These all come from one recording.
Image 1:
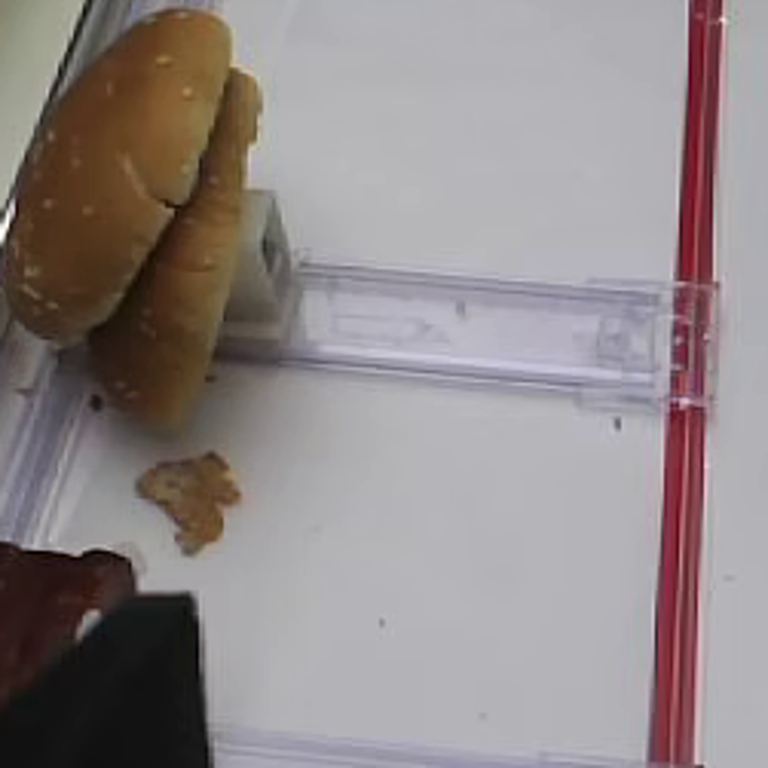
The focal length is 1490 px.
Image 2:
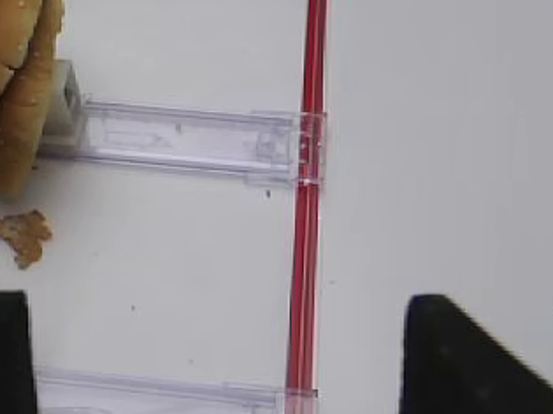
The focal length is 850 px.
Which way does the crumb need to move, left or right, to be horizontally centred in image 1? right
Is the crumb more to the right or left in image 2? left
